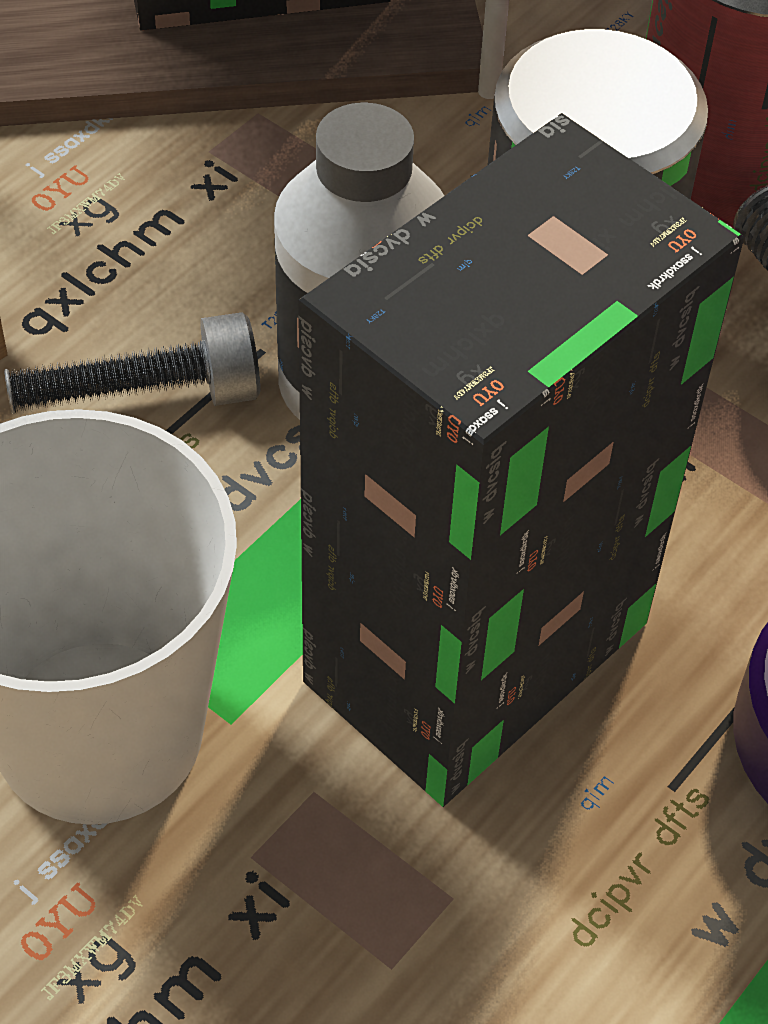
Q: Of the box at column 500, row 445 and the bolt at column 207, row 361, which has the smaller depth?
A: The box.
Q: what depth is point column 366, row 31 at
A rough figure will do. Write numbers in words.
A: Seventy-eight centimetres.
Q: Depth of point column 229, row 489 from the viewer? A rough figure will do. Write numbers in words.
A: Sixty-six centimetres.
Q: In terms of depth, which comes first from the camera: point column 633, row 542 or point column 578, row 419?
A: Point column 578, row 419.
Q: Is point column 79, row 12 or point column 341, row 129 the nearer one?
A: Point column 341, row 129.
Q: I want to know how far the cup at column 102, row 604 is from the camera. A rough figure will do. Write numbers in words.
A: Sixty-one centimetres.
